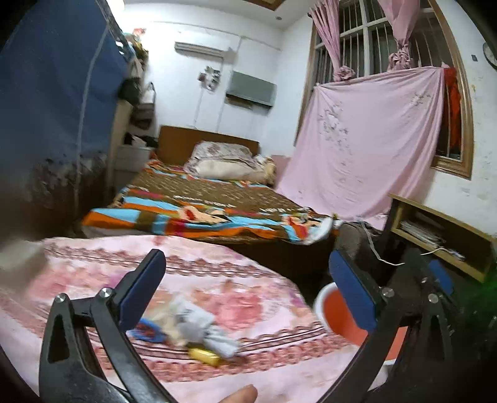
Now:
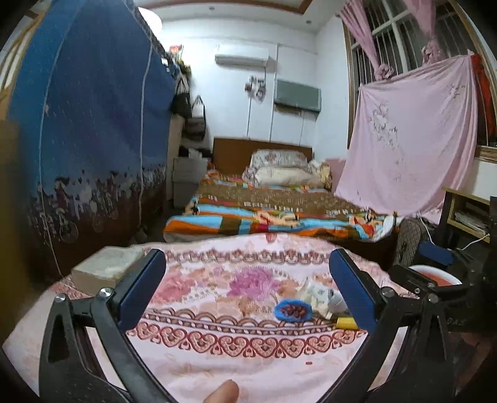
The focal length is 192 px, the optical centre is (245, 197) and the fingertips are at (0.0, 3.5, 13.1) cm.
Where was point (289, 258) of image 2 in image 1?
[169, 265]
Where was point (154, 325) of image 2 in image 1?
[33, 317]
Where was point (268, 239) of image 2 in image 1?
[156, 242]
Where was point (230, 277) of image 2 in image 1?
[103, 280]
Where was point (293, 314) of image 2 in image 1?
[143, 333]
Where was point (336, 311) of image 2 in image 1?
[190, 339]
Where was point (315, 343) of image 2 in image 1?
[162, 370]
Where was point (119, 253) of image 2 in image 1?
[23, 247]
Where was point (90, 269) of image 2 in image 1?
out of view
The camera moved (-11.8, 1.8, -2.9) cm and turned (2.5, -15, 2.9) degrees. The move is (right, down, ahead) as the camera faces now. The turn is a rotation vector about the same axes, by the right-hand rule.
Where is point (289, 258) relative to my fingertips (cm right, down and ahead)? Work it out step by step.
In image 1: (169, 265)
Lens distortion: too large to triangulate
Depth ≈ 32.0 cm
Right of the camera ≈ 7.7 cm
Down from the camera ≈ 10.8 cm
Offset = (right, down, depth) - fingertips = (7.7, 10.8, 32.0) - (0.0, 3.5, 13.1) = (7.7, 7.3, 18.9) cm
Between the fingers? no
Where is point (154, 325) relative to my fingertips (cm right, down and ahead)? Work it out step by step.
In image 1: (33, 317)
Lens distortion: too large to triangulate
Depth ≈ 16.0 cm
Right of the camera ≈ -10.1 cm
Down from the camera ≈ 14.3 cm
Offset = (right, down, depth) - fingertips = (-10.1, 14.3, 16.0) - (0.0, 3.5, 13.1) = (-10.1, 10.8, 2.9) cm
Between the fingers? no
